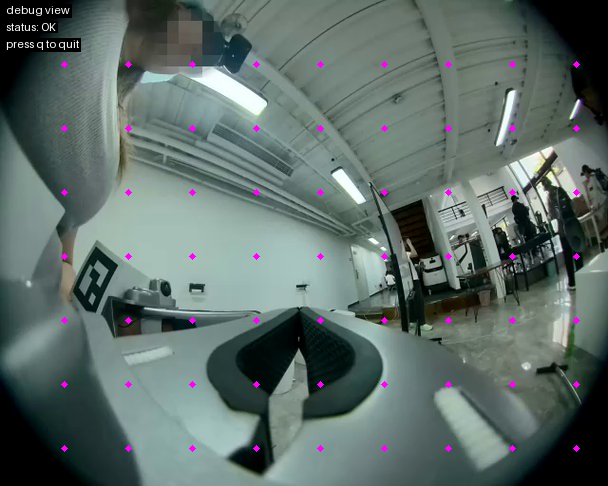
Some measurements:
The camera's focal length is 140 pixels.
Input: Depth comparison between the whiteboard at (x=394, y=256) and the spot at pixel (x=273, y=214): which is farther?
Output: The spot at pixel (x=273, y=214)
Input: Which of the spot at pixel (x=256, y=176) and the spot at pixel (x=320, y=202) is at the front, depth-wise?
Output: The spot at pixel (x=256, y=176)
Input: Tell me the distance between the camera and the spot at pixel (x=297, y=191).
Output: ~2.73 metres
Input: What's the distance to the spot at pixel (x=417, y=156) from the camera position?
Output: ~1.89 metres
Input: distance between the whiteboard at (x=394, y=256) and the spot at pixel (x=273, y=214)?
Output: ~2.20 metres
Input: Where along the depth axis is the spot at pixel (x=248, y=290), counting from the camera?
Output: ~1.80 metres
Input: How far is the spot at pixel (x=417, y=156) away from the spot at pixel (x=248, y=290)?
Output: ~3.50 metres
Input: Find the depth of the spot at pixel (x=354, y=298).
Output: ~3.82 metres
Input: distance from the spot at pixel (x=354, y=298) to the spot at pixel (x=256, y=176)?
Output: ~3.92 metres
